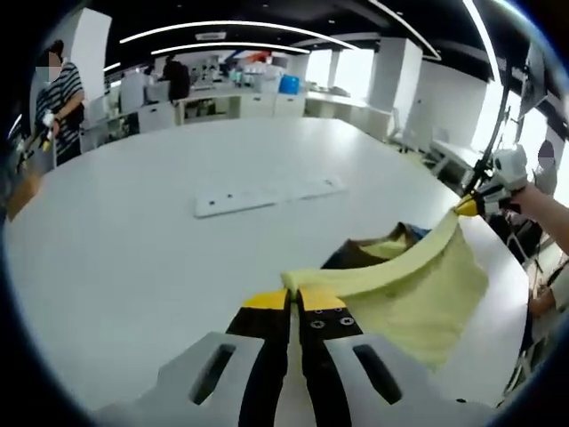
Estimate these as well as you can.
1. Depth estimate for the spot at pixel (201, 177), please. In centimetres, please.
~34.4 cm.
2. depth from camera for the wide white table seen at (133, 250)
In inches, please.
~7.5 in.
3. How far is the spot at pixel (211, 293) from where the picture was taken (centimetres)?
~17.5 cm.
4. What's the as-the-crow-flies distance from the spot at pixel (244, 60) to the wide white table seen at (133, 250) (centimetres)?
~612.2 cm.
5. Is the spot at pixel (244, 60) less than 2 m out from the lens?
No.
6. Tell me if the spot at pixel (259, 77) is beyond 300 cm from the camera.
No.
